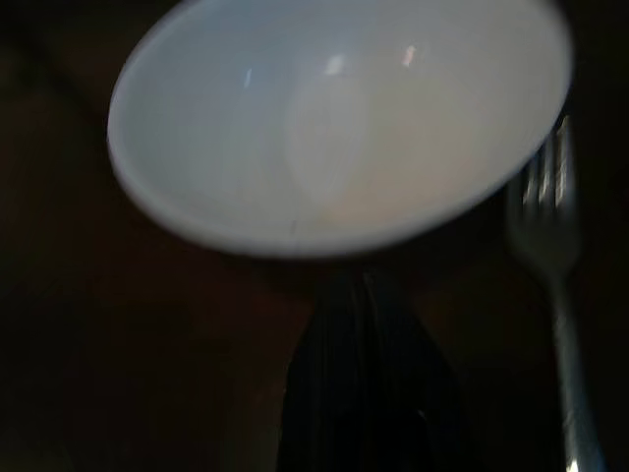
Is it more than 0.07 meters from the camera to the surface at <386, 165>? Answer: Yes
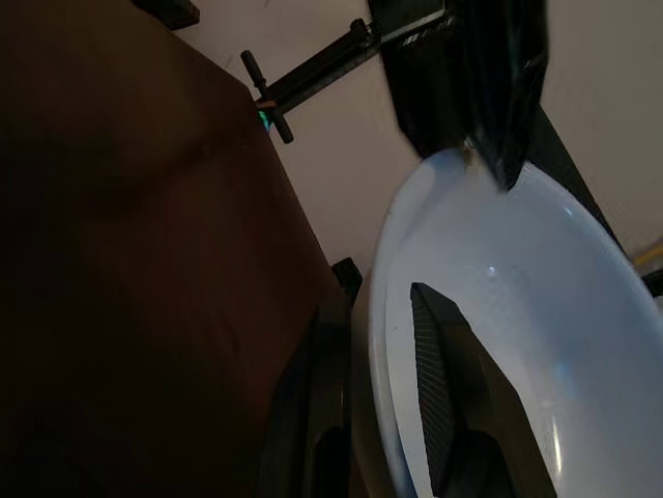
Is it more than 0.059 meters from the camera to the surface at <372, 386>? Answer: Yes
